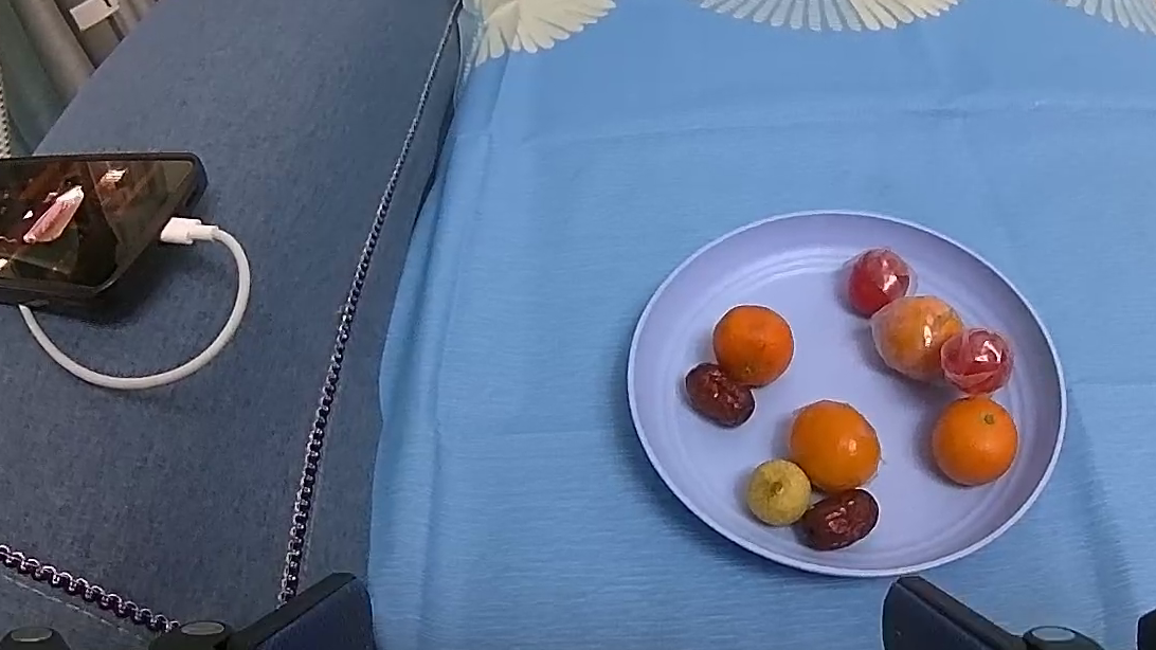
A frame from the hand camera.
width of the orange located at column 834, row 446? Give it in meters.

0.040

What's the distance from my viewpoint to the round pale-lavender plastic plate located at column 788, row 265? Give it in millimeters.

392

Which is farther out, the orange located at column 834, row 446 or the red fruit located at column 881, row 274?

red fruit

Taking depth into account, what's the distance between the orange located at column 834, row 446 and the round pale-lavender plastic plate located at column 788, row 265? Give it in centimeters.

12.0

